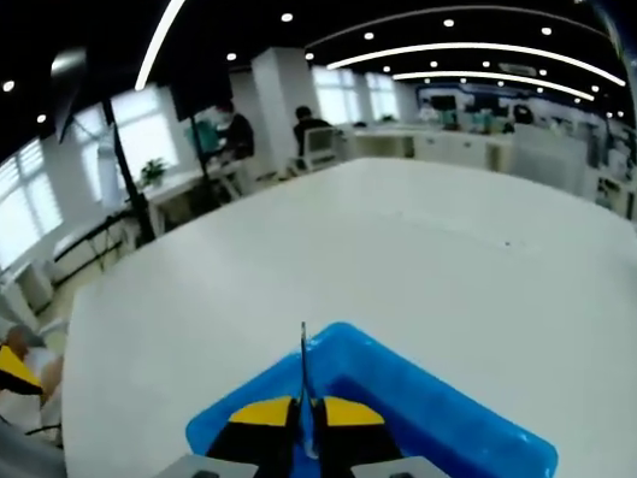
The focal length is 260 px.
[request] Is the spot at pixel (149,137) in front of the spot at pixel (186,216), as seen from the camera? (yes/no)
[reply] No
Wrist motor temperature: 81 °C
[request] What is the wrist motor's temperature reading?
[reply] 81 °C
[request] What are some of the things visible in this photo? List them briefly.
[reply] Gripper, blue tray, white table, desks, people, windows, ceiling lights, plant
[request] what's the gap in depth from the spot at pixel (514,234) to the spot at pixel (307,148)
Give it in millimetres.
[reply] About 2200 mm
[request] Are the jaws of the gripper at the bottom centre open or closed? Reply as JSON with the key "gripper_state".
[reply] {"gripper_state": "closed"}
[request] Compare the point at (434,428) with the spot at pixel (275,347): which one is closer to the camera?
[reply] The point at (434,428)
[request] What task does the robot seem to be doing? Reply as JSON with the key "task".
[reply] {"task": "holding a thin, upright object over a blue container, probably to pick it up from there or put it in"}
